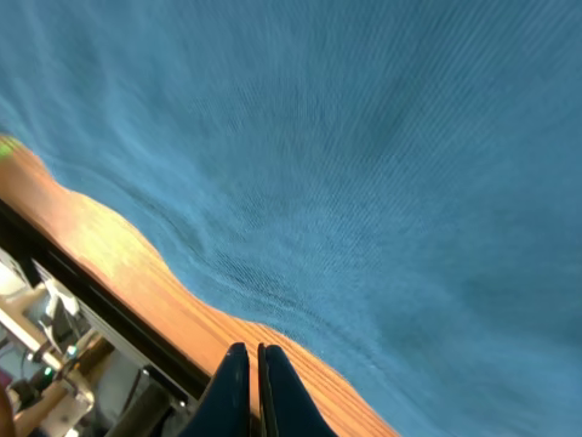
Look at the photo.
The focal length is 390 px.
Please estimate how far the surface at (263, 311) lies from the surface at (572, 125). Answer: 12.8 centimeters.
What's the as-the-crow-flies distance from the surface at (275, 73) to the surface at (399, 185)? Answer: 3.7 centimeters.
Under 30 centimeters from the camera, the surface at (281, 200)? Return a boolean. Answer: True
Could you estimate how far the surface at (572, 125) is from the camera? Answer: 6.5 centimeters.
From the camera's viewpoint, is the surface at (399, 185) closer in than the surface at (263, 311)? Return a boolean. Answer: True
